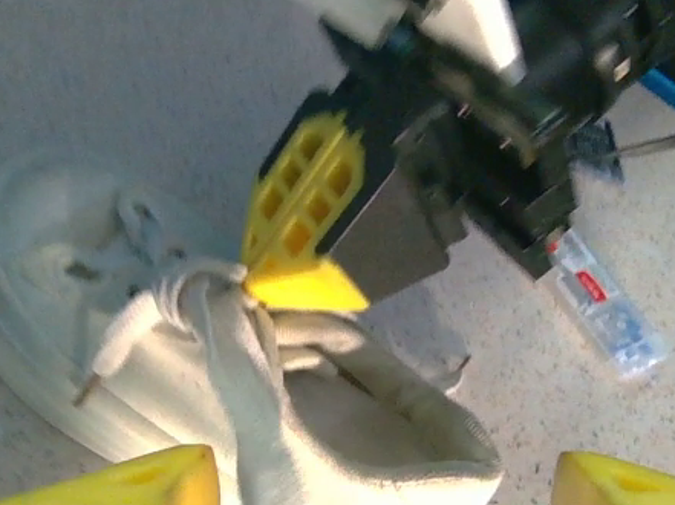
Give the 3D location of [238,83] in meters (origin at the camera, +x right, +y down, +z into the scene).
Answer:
(-0.067, -0.115, 0.412)

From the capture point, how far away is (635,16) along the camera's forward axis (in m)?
0.18

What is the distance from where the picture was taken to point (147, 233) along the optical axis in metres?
0.24

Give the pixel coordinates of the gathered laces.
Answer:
[193, 303]

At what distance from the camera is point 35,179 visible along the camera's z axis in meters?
0.25

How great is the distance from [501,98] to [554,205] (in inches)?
1.44

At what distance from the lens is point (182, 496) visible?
0.08 meters

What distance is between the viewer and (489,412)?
310 mm

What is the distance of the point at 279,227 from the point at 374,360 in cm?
6.5

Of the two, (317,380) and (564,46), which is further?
(317,380)

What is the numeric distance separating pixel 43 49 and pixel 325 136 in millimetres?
268

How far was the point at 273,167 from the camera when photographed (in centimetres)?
20.5

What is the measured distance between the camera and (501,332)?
348 mm

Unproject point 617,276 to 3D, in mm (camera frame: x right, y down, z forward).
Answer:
(200, 17, 413)

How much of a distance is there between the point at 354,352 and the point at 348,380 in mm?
13

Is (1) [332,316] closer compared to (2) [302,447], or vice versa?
(2) [302,447]

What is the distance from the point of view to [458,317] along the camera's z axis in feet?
1.13

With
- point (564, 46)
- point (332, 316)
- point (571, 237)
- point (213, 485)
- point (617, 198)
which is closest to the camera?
point (213, 485)
